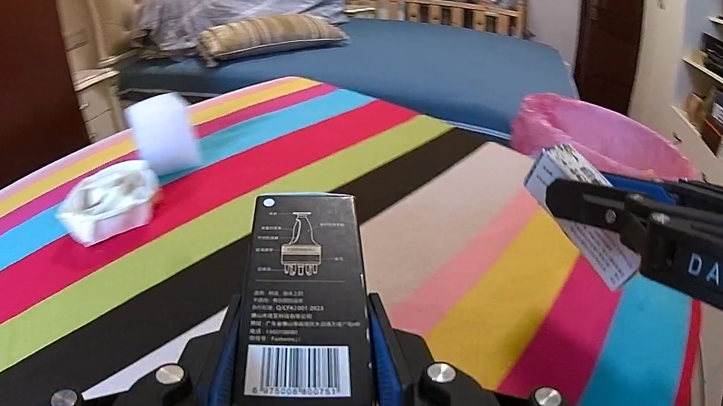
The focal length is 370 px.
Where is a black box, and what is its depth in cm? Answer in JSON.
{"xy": [301, 294], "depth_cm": 11.3}
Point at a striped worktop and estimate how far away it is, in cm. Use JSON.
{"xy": [11, 300], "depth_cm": 19.9}
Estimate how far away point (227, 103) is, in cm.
47.1
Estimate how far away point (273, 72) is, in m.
1.126
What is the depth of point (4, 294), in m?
0.203
